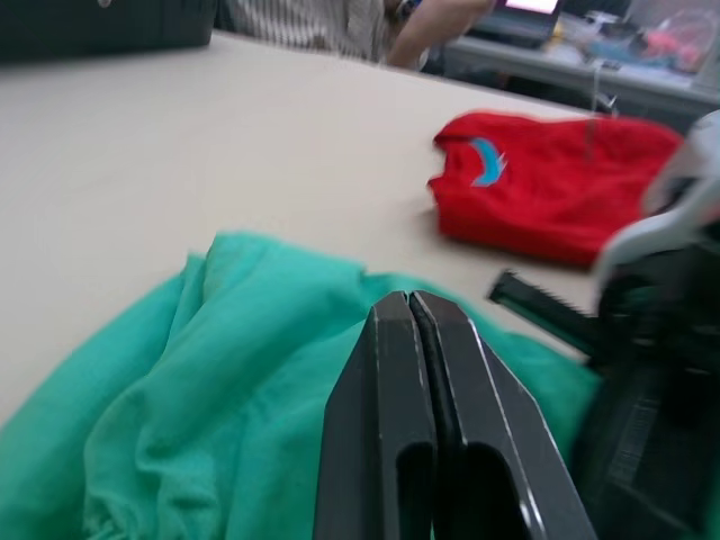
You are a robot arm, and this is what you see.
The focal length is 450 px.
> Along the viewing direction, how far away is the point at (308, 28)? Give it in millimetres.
Around 802 millimetres.
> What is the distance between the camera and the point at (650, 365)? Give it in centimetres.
Roughly 12.2 centimetres.
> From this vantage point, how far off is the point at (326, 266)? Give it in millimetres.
157 millimetres or so.
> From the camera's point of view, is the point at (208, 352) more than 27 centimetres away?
no
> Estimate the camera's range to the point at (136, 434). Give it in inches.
Roughly 4.0 inches from the viewpoint.
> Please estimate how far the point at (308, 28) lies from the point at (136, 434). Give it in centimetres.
Approximately 84.7 centimetres.
